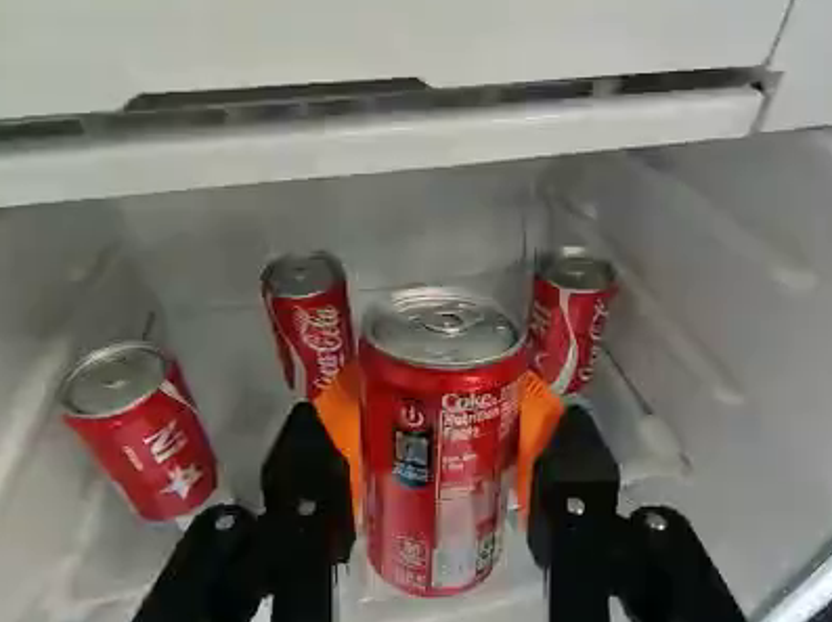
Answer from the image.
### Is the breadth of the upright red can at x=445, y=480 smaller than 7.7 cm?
Yes.

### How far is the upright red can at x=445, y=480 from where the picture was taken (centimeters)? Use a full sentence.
In this image, the depth of the upright red can at x=445, y=480 is roughly 15.9 cm.

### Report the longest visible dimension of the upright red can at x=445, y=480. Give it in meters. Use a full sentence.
In the real world, the longest dimension of the upright red can at x=445, y=480 is about 0.109 m.

